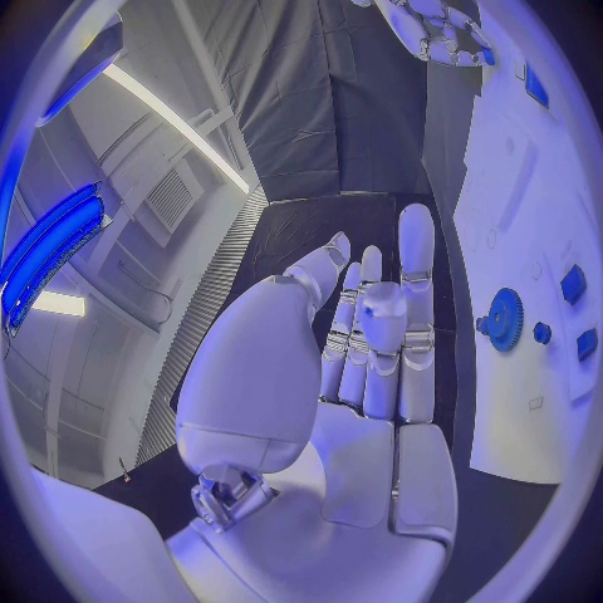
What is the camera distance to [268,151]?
3.652ft

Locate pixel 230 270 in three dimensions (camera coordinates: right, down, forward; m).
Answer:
(-0.587, -0.207, 1.280)

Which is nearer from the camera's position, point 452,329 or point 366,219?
point 452,329

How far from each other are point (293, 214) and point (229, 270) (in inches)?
24.54

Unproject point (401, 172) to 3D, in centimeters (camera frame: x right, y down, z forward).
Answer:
(65.9, -71.0, 92.7)

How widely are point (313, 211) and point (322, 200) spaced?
4.65 inches

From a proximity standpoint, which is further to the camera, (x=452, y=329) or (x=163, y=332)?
(x=163, y=332)

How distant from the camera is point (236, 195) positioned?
1.863 m

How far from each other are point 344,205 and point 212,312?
114.4cm

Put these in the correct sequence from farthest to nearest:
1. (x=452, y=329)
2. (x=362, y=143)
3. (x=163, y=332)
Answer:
(x=163, y=332) > (x=362, y=143) > (x=452, y=329)

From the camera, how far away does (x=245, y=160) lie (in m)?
2.183

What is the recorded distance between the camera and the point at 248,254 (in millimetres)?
1246

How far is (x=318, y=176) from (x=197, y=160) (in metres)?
1.496

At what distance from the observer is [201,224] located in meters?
1.586

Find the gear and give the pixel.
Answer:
(506, 319)

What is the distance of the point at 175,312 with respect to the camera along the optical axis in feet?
4.271

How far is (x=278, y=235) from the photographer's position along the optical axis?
1218 mm

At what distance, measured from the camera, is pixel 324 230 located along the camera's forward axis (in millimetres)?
1081
